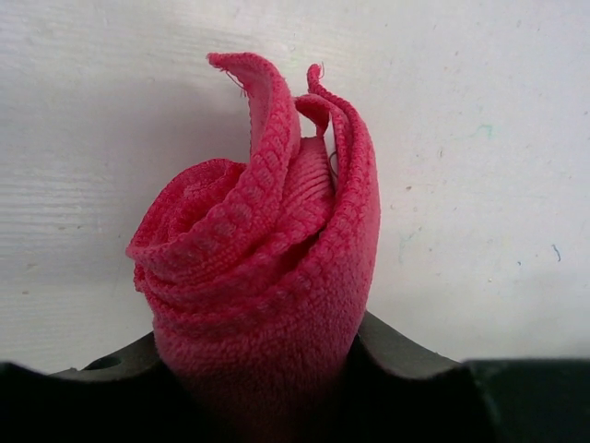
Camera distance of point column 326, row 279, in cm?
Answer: Roughly 7 cm from the viewpoint.
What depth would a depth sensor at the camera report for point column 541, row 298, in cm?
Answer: 32 cm, roughly.
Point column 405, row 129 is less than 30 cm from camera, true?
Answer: yes
